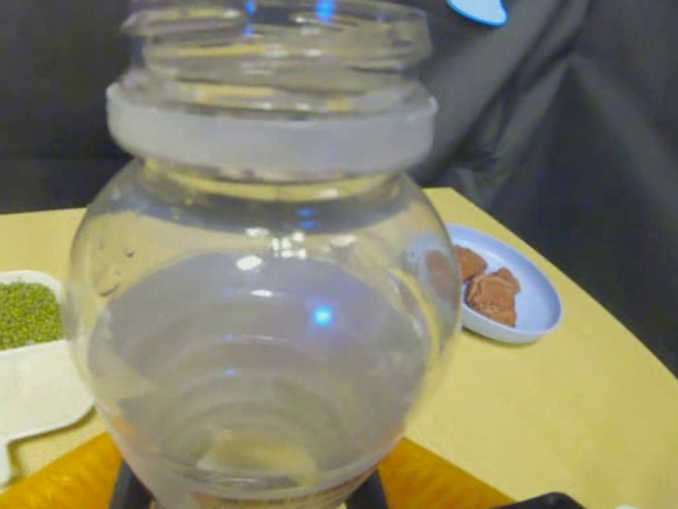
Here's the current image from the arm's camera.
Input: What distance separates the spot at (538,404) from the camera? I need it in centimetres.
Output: 35.6 cm
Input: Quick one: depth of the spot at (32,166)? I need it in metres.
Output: 0.423 m
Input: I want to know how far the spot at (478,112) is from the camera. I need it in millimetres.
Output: 817 mm
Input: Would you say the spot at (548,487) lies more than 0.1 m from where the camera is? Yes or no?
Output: yes
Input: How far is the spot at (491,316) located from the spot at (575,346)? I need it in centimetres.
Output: 14.0 cm
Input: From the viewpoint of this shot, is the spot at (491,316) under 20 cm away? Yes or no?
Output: no
